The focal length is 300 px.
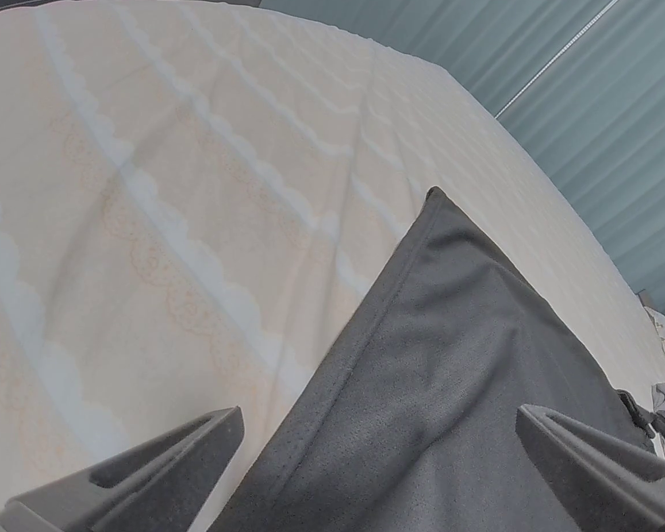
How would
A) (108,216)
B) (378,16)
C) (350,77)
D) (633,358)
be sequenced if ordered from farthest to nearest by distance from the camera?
(378,16) > (633,358) > (350,77) > (108,216)

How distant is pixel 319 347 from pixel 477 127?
75.1 cm

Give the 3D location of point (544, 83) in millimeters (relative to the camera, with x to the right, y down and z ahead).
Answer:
(959, -869, 1040)

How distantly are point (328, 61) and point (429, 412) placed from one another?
0.450m

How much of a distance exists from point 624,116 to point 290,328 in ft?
5.547

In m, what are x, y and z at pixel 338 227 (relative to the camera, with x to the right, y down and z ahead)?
(0.004, -0.025, 0.198)

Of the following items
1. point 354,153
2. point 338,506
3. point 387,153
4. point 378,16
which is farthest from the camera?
point 378,16

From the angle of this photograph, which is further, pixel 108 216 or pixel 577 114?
pixel 577 114

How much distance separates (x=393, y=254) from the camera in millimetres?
213

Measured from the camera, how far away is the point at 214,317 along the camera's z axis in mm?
130

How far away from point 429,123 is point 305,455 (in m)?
0.493

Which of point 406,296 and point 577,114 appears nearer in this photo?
point 406,296

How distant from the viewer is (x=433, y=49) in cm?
126.1

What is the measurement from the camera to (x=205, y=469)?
0.074 m

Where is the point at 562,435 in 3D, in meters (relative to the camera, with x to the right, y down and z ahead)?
(0.059, 0.045, 0.057)

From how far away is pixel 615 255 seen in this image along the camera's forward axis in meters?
1.182

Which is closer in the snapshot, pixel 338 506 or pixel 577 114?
pixel 338 506

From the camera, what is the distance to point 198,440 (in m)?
0.073

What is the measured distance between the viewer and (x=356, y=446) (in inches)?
4.80

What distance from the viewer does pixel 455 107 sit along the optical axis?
665 millimetres

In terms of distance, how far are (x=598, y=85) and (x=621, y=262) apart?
953 millimetres

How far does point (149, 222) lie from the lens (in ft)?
0.449

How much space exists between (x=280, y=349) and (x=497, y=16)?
1.694m
